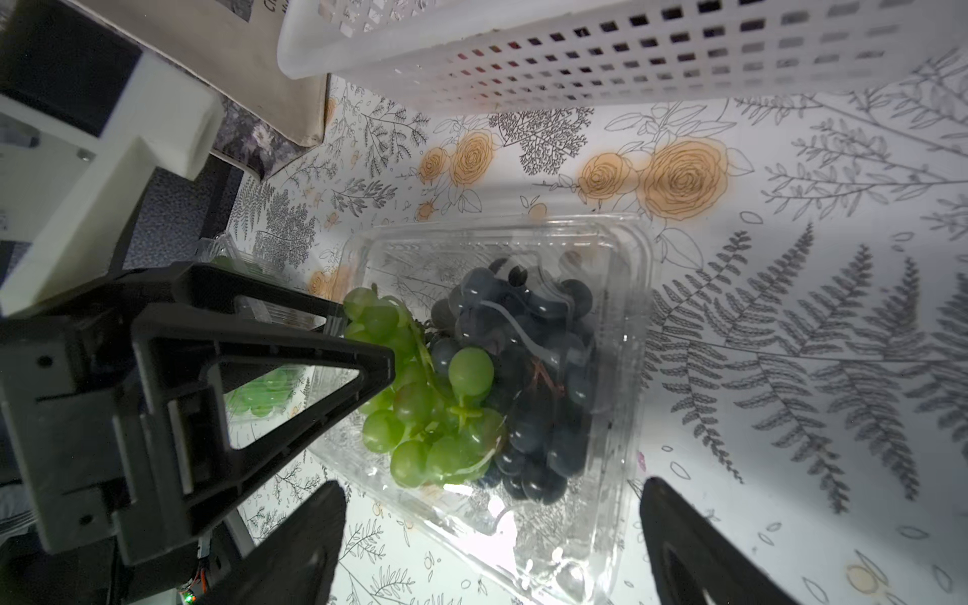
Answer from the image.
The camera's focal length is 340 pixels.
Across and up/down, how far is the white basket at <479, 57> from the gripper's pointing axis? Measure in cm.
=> Move the gripper 0.6 centimetres to the left and 11.4 centimetres up.
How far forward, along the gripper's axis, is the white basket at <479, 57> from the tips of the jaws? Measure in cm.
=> 13.2 centimetres in the pointing direction.
